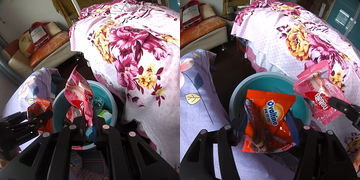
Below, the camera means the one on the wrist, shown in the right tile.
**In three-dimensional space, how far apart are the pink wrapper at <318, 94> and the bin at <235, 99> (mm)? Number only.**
195

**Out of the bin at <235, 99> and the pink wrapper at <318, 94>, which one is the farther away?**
bin

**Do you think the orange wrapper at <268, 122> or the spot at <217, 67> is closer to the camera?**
orange wrapper at <268, 122>

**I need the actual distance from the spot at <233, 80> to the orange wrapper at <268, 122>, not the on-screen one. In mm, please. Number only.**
732

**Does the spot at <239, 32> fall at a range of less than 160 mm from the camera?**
No.

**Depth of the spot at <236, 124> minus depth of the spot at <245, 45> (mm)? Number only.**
-424

